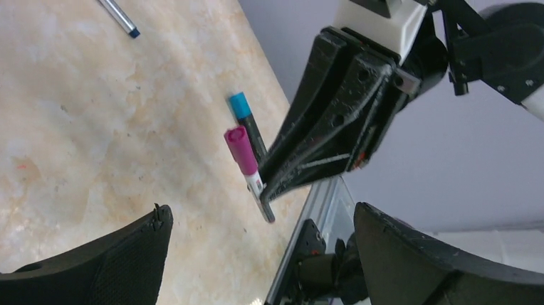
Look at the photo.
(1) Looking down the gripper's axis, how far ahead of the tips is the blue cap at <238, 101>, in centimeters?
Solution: The fingertips would draw even with the blue cap at <238, 101> after a forward move of 26.3 cm.
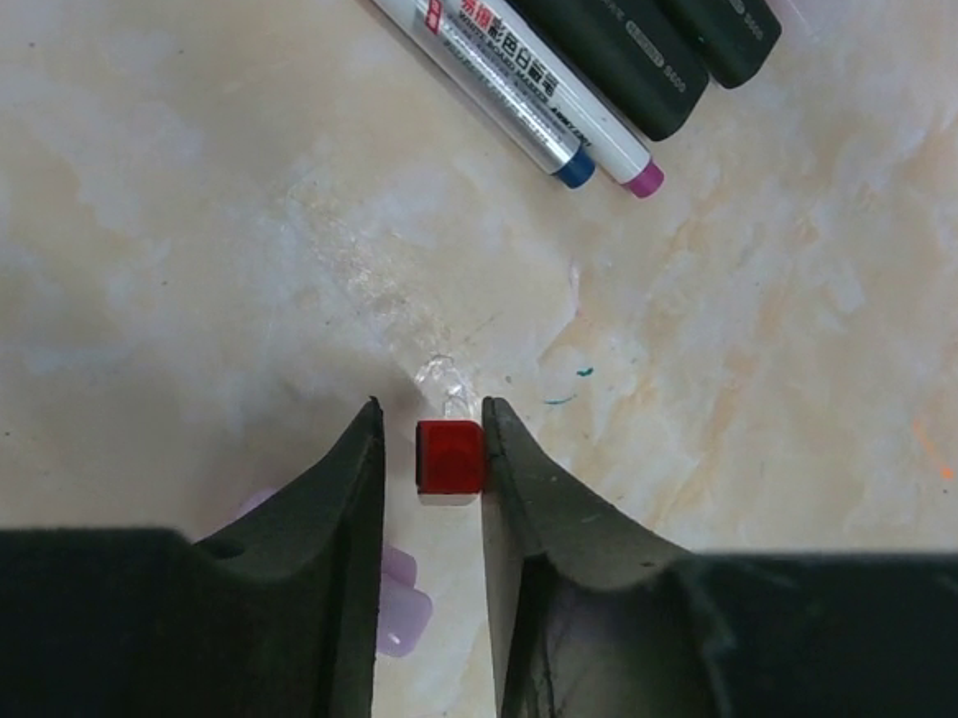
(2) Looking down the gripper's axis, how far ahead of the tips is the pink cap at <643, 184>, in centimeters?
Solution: The fingertips would draw even with the pink cap at <643, 184> after a forward move of 6.1 cm.
